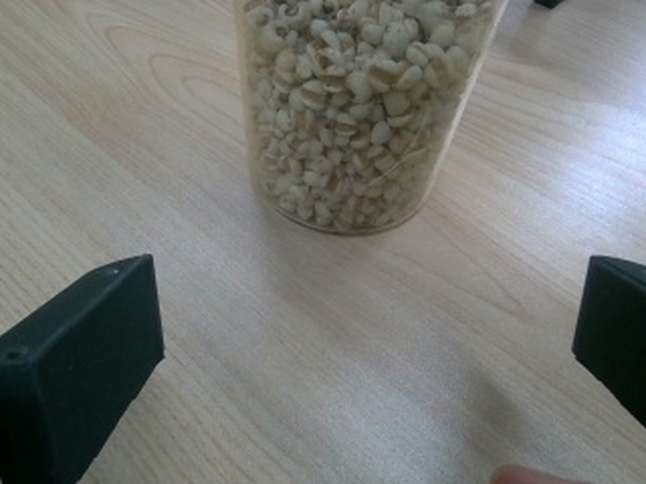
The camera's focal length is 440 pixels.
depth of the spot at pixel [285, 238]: 14.8 cm
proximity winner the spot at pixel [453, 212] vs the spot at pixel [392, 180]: the spot at pixel [392, 180]
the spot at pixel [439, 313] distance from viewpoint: 13.6 cm
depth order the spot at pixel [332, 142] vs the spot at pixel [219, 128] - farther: the spot at pixel [219, 128]
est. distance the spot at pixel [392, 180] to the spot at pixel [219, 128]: 8.3 cm
